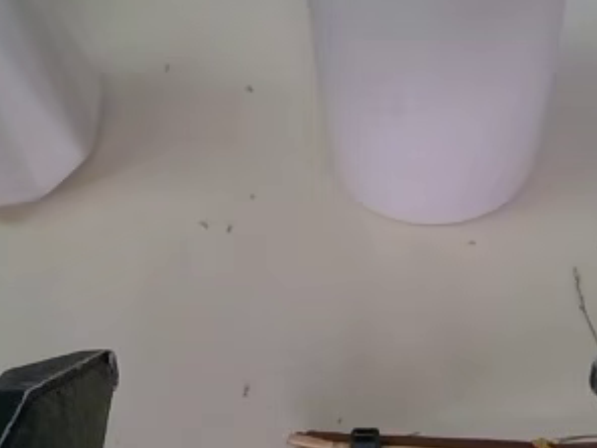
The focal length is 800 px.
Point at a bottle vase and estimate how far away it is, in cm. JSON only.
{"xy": [438, 5], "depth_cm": 20.7}
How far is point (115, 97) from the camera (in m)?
0.337
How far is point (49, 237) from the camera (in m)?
0.296
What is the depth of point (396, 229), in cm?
28.3
